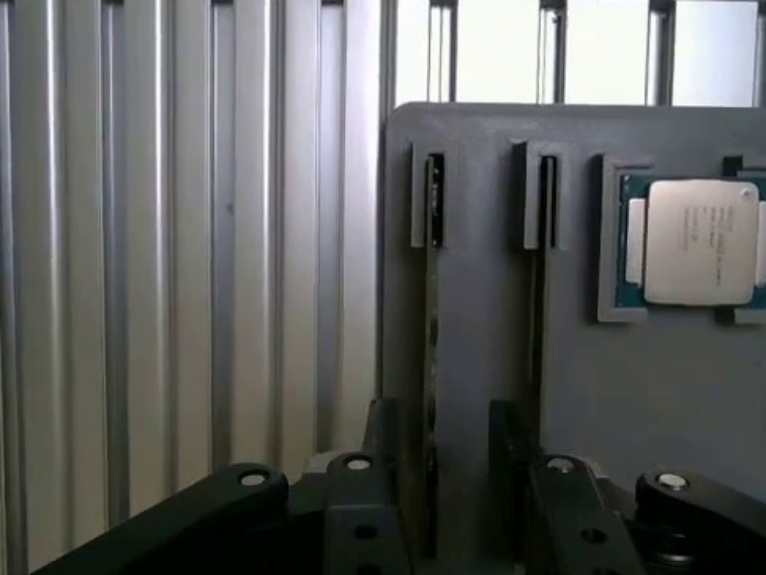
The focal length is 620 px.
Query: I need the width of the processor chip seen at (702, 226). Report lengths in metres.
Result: 0.039 metres
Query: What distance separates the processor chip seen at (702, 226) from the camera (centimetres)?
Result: 20.6 centimetres
